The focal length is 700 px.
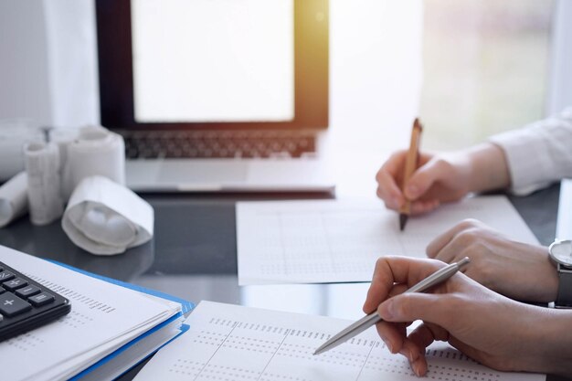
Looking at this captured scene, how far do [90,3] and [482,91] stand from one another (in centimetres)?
154

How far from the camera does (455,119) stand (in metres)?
2.44

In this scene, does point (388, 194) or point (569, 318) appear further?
point (388, 194)

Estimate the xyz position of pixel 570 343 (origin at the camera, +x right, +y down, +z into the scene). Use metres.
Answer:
(0.25, 0.13, 0.61)

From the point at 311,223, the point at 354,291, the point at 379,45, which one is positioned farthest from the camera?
the point at 379,45

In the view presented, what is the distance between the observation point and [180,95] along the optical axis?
1.19 m

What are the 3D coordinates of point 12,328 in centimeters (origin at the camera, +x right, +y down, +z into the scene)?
(-23, 12, 60)

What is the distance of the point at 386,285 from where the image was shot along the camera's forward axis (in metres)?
0.66

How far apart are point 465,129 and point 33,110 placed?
1595 millimetres

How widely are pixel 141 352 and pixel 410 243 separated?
417 millimetres

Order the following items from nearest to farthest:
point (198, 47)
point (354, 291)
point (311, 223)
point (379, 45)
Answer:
point (354, 291), point (311, 223), point (198, 47), point (379, 45)

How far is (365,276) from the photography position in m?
0.82

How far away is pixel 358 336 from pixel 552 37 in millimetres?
1500

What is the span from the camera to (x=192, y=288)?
2.59ft

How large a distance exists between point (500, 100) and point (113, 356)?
7.05 feet

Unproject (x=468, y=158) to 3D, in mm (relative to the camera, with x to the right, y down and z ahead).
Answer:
(286, -50, 1095)

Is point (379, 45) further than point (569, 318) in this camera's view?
Yes

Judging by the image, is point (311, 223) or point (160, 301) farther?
point (311, 223)

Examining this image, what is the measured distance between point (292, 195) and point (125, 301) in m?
0.48

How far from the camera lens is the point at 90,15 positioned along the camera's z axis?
1.34 meters

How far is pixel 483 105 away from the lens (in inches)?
97.3

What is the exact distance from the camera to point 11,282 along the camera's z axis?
0.67m

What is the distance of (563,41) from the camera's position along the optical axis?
1.81 meters
